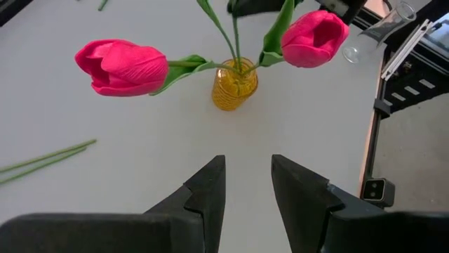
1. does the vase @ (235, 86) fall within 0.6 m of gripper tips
Yes.
